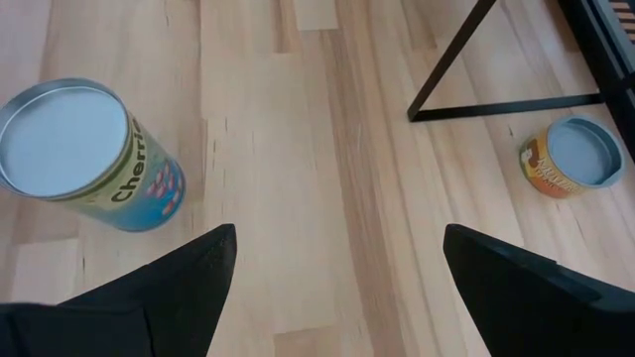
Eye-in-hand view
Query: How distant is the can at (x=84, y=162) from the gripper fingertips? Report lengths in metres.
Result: approx. 0.138 m
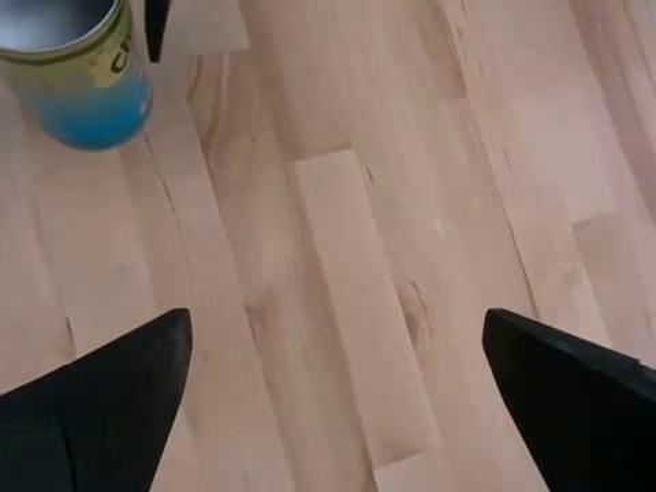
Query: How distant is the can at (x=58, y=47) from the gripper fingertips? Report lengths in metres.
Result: approx. 0.145 m
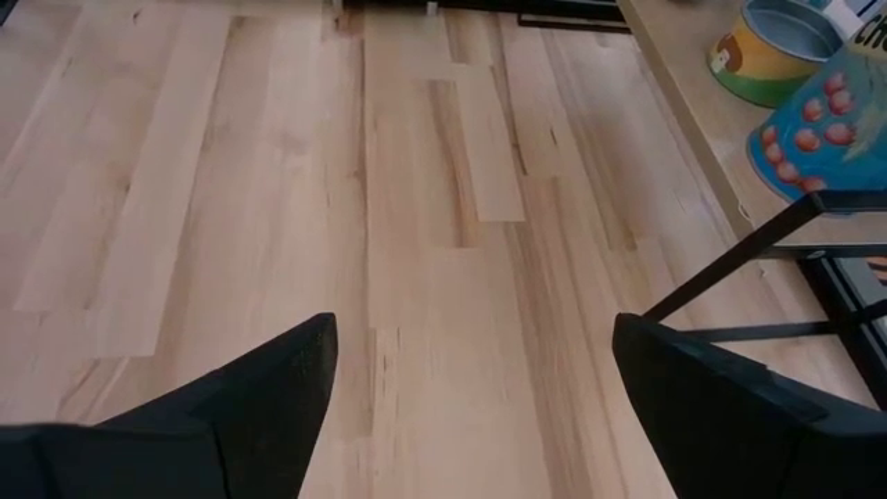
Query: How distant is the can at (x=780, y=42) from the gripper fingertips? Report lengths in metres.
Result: approx. 0.273 m
